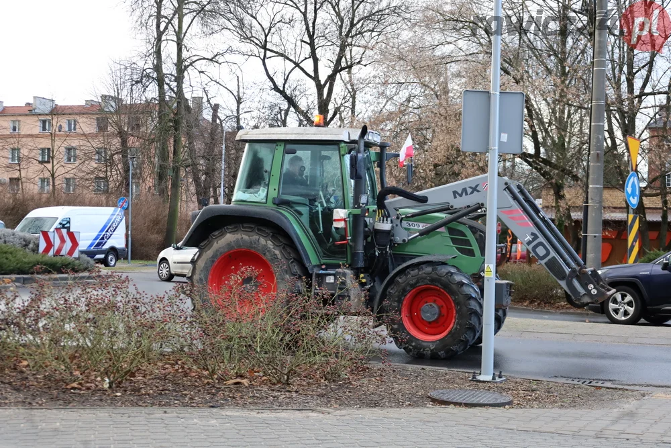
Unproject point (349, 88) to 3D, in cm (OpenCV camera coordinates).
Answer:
(55, -544, 3275)

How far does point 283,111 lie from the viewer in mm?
36562

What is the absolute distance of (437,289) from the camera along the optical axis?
9.85 metres

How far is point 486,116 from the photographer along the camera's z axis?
326 inches

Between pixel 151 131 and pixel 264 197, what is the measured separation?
3013cm

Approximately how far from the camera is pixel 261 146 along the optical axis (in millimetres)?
10672

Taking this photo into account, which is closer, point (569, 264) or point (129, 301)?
point (129, 301)

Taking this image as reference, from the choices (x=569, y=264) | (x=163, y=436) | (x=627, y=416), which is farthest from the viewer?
(x=569, y=264)

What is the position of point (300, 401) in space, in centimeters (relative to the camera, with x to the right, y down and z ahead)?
(-31, 156, 714)

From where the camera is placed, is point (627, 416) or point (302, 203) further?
point (302, 203)

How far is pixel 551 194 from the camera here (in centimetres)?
3144

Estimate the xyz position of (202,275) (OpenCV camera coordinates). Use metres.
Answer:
(-1.71, 0.67, 10.47)

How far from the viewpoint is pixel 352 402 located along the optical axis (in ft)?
23.6

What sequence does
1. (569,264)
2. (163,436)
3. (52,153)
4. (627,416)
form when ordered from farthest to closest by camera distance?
(52,153), (569,264), (627,416), (163,436)

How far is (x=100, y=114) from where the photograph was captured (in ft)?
163

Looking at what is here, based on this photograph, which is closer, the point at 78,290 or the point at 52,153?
the point at 78,290

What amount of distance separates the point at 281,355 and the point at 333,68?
28.2 metres

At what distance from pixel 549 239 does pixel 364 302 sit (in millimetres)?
2521

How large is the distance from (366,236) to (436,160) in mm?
16342

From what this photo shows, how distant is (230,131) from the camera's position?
1891 inches

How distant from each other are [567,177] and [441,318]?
61.4 ft

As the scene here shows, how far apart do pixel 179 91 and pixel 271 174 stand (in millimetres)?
27682

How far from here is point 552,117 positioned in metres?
25.0
